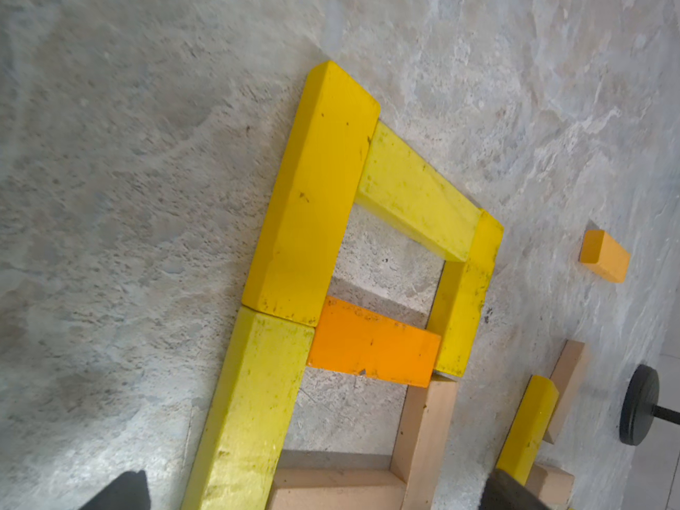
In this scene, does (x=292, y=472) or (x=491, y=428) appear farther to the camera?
(x=491, y=428)

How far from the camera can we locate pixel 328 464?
0.548ft

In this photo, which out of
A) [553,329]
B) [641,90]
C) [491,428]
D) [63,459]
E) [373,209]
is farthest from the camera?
[641,90]

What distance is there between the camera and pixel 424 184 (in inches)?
6.71

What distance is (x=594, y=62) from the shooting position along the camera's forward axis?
31.5cm

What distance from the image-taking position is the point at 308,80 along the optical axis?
0.137 metres

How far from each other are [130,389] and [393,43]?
171 millimetres

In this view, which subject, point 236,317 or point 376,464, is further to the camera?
point 376,464

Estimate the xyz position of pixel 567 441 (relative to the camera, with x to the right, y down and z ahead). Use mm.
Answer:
(245, 191, 386)

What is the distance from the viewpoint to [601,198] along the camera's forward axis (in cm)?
36.2

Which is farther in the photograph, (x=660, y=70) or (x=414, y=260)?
(x=660, y=70)

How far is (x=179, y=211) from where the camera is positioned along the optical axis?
4.44 inches

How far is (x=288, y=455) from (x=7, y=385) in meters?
0.107

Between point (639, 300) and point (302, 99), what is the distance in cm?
56.2

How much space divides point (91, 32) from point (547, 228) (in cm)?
30.7

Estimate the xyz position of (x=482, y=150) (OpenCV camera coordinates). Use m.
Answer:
(0.084, -0.058, 0.224)

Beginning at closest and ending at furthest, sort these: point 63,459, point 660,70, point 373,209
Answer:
point 63,459 < point 373,209 < point 660,70

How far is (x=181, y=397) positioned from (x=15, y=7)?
112 millimetres

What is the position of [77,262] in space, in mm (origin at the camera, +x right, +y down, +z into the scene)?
(-76, 2, 95)

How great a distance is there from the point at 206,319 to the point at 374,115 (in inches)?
3.88

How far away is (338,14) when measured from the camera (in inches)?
5.81

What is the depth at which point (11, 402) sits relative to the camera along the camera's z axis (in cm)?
8.7

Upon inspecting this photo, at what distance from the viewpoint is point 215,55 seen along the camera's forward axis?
117 mm
